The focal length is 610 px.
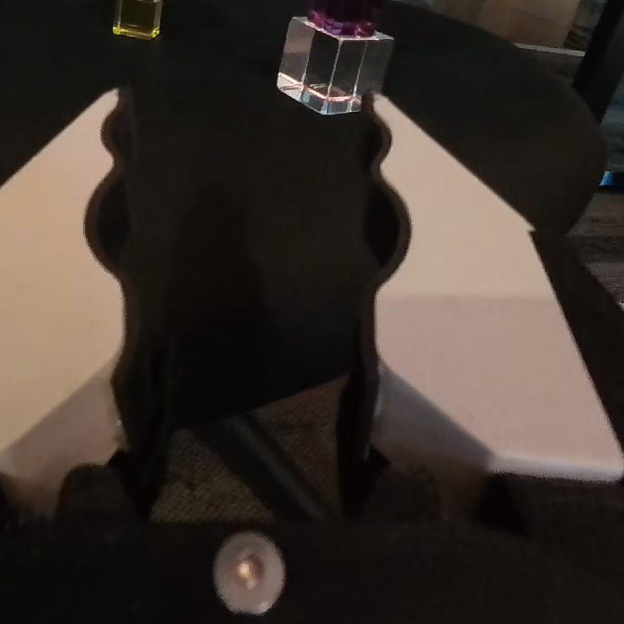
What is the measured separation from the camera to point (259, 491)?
0.538 m

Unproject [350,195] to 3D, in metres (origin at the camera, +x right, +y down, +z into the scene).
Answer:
(0.014, -0.051, 0.243)

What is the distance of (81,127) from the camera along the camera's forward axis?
0.349 ft

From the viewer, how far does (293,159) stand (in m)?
0.245

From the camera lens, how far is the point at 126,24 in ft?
1.082

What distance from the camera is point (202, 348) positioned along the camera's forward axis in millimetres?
187

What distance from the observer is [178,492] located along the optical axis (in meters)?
0.652

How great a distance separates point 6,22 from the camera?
295 millimetres

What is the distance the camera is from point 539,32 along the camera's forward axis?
3.027 m

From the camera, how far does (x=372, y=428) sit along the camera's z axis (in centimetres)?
8.5
